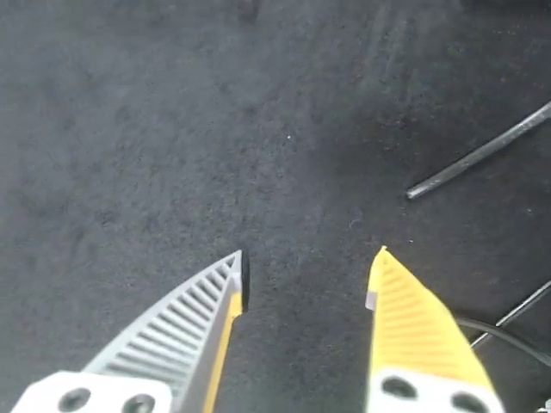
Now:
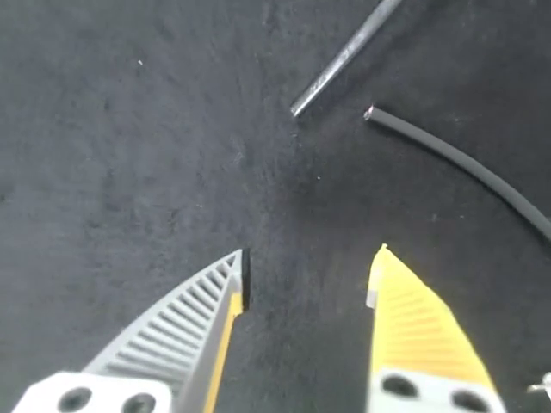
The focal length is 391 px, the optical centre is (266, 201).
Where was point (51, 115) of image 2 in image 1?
[205, 169]
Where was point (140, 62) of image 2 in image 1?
[289, 137]
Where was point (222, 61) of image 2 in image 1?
[356, 145]
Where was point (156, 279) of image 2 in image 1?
[264, 301]
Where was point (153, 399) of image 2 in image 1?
on the gripper
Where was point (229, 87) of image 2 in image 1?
[357, 165]
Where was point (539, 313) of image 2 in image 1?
out of view
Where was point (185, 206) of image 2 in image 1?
[300, 249]
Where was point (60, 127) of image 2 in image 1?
[211, 179]
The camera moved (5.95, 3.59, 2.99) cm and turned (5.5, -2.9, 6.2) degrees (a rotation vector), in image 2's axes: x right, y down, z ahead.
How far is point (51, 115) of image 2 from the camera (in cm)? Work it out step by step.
Same point in image 1: (205, 169)
Lens distortion: small
With the camera's turn undone = (205, 169) rotated by (-5.5, 2.9, -6.2) degrees = (224, 212)
Disparity in x = 224 - 51 = 173 px
Pixels from centre = 224 - 266 = -42 px
Depth = (focal length · move right - pixels from centre · move ahead) / disparity = (391 · 5.95 - (-42) · 2.99) / 173 = (2326.45 - (-125.58)) / 173 = 2452.03 / 173 = 14.2 cm
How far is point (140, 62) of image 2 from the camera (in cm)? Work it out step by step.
Same point in image 1: (289, 137)
Lens distortion: small
With the camera's turn undone = (289, 137) rotated by (-5.5, 2.9, -6.2) degrees = (304, 172)
Disparity in x = 304 - 140 = 164 px
Pixels from centre = 304 - 266 = 38 px
Depth = (focal length · move right - pixels from centre · move ahead) / disparity = (391 · 5.95 - 38 · 2.99) / 164 = (2326.45 - 113.62) / 164 = 2212.83 / 164 = 13.5 cm
